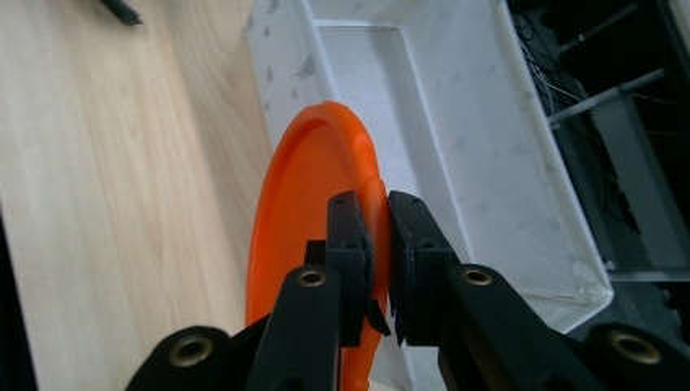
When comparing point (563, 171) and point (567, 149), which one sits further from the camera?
point (567, 149)

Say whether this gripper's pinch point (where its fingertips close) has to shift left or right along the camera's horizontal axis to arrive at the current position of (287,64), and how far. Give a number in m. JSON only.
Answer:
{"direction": "left", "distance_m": 0.067}

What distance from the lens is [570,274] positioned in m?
0.427

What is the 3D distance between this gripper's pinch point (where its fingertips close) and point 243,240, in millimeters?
344

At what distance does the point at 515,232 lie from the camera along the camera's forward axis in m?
0.483

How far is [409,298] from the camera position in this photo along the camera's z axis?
0.263ft

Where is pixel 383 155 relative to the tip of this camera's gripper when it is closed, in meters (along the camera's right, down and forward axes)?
(0.049, -0.066, 0.417)

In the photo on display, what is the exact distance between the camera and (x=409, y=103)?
568mm

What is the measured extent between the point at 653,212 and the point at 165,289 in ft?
5.615

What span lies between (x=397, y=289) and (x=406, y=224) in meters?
0.016

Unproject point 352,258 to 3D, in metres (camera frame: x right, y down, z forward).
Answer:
(0.002, 0.014, 0.080)

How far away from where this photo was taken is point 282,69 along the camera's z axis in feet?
1.223

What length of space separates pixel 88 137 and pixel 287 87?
22.7 cm

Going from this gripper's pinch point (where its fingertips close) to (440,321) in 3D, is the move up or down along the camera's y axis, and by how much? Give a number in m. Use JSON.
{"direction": "down", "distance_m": 0.022}

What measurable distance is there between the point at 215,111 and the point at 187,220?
0.142 metres

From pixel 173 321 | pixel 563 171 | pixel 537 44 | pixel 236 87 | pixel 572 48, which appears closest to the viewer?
pixel 173 321

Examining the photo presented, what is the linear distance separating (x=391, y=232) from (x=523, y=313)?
0.140 feet

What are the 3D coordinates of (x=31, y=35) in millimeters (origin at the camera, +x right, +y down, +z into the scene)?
(-342, -175, 386)

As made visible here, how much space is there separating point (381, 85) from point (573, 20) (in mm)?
1660

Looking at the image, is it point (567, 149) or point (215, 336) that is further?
point (567, 149)

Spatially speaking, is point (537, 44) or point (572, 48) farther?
point (537, 44)

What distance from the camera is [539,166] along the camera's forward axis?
43.3 centimetres

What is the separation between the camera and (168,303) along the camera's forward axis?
15.03 inches

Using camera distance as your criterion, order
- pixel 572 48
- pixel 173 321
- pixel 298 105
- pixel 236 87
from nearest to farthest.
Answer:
1. pixel 298 105
2. pixel 173 321
3. pixel 236 87
4. pixel 572 48

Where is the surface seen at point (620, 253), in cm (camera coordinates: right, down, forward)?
(139.0, 29.2, 176.4)

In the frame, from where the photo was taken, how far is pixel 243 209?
0.435 m

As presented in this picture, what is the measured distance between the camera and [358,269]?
0.263ft
